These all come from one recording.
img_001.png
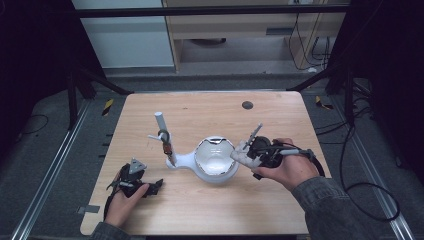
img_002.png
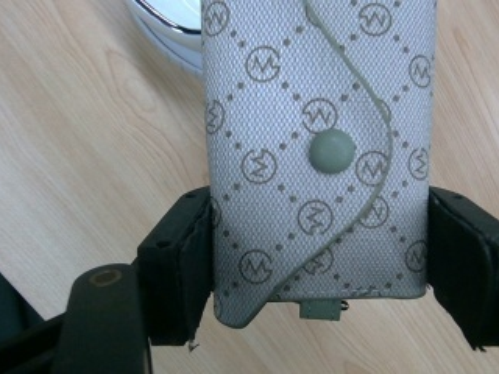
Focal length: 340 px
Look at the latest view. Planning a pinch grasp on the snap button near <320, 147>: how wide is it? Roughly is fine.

10mm.

